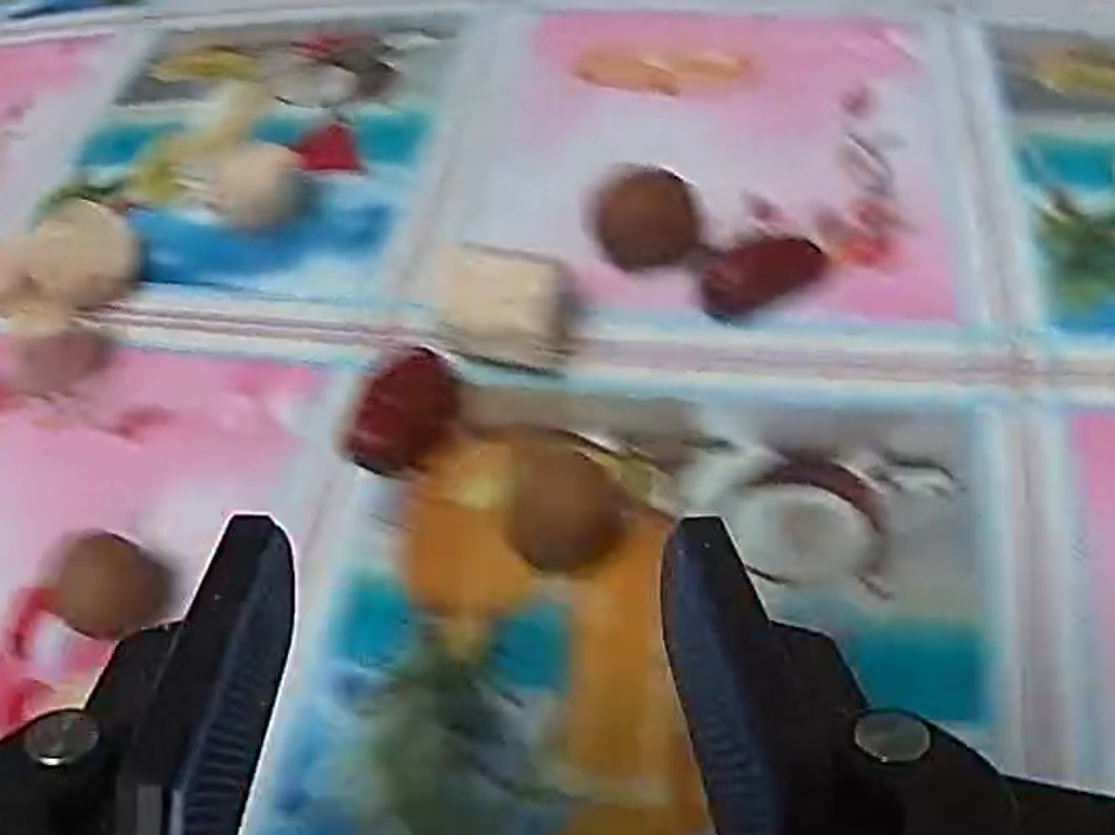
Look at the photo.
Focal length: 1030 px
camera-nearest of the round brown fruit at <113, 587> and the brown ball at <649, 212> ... round brown fruit
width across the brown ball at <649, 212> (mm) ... 25
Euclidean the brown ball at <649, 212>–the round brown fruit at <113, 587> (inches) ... 5.5
